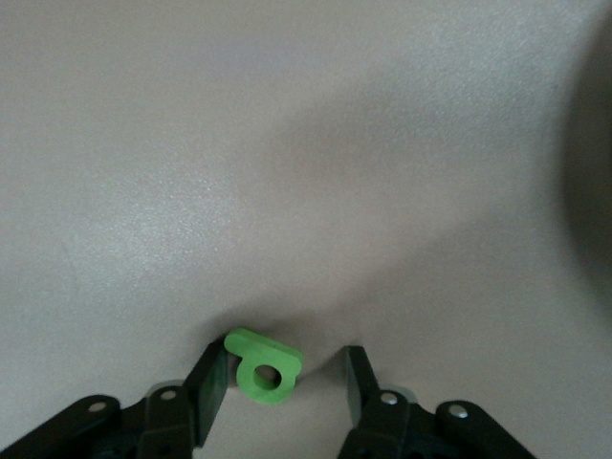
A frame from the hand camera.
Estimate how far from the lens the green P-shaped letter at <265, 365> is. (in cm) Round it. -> It's about 15 centimeters away.
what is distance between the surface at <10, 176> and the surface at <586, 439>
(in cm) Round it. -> Straight line: 26 centimeters.
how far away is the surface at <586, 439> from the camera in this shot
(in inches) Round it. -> Around 6 inches.
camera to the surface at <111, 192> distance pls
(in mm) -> The surface at <111, 192> sits about 145 millimeters away.
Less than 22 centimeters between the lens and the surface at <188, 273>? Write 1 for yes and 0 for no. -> 1
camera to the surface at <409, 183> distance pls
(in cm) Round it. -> Close to 14 centimeters.
